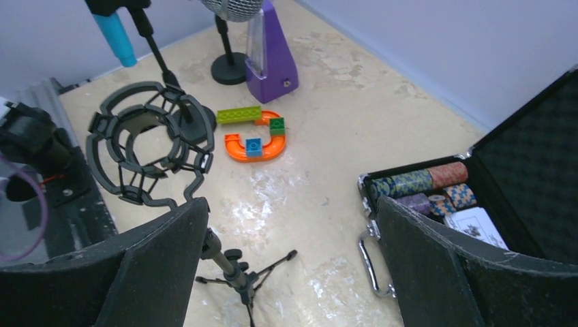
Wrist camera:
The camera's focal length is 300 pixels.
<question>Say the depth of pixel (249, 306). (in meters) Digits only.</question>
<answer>0.391</answer>
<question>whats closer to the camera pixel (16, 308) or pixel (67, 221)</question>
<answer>pixel (16, 308)</answer>
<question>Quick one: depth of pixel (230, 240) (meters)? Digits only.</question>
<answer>0.519</answer>
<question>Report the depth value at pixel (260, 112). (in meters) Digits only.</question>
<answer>0.636</answer>
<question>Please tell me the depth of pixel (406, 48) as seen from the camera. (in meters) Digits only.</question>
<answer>0.714</answer>
